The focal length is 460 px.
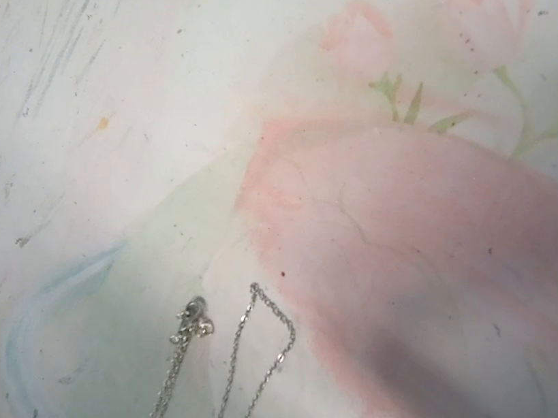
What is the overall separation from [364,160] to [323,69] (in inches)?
1.26

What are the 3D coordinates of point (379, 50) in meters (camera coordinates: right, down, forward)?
(0.031, -0.044, 0.136)

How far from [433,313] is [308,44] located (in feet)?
0.287

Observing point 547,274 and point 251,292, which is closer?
point 547,274

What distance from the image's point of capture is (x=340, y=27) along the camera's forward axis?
0.144m

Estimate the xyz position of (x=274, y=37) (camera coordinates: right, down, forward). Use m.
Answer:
(0.000, -0.054, 0.156)

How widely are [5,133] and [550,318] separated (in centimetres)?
22.9

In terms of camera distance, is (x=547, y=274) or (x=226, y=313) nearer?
(x=547, y=274)

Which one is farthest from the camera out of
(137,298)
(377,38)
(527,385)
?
(137,298)

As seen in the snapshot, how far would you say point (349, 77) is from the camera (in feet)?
0.457

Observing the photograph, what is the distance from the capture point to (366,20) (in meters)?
0.139

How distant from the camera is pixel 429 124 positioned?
12.4 centimetres

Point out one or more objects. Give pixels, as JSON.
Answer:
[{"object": "necklace", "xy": [239, 359]}]

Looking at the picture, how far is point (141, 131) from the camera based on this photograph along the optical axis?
181 mm

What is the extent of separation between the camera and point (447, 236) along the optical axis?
118 millimetres

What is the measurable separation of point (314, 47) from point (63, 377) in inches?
5.71

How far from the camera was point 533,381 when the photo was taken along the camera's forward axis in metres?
0.103

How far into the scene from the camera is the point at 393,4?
0.136 m
